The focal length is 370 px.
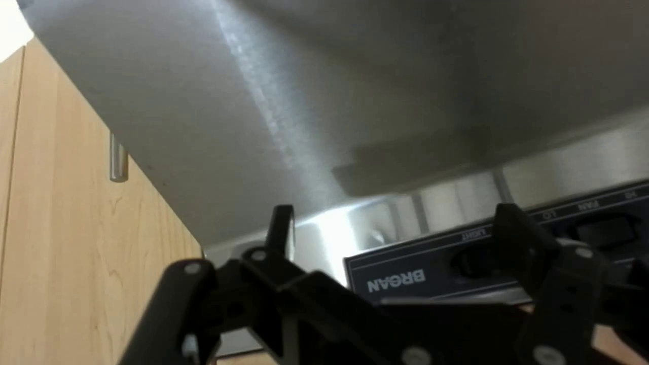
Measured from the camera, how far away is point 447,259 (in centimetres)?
17.9

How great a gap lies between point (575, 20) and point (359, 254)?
0.136m

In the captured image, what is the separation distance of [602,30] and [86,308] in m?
0.354

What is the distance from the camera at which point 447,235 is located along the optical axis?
0.596ft

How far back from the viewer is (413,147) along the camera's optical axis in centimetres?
17.2

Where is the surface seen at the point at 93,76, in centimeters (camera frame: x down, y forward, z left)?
(-3.9, 13.6, 8.5)

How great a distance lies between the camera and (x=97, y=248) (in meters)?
0.295

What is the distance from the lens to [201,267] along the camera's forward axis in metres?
0.106

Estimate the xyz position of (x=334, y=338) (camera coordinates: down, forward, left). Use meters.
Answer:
(0.033, 0.079, -0.002)

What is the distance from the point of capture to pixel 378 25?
12.5 cm

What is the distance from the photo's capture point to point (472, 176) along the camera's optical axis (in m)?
0.182

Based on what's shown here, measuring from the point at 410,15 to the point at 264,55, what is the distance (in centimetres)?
5.2

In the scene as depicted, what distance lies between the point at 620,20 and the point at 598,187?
0.222 feet

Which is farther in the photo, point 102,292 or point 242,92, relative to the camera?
point 102,292

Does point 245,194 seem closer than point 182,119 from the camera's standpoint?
No

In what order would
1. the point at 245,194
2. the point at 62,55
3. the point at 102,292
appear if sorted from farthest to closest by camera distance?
1. the point at 102,292
2. the point at 245,194
3. the point at 62,55

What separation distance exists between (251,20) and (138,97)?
5.6cm

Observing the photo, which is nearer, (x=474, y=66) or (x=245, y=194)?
(x=474, y=66)

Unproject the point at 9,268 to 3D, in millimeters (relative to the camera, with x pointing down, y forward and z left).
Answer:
(80, 349, 298)

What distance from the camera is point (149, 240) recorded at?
0.888ft

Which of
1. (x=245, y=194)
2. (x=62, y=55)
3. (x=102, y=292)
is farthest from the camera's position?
(x=102, y=292)

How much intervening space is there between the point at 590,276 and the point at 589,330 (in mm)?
32

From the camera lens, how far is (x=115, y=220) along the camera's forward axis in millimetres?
294
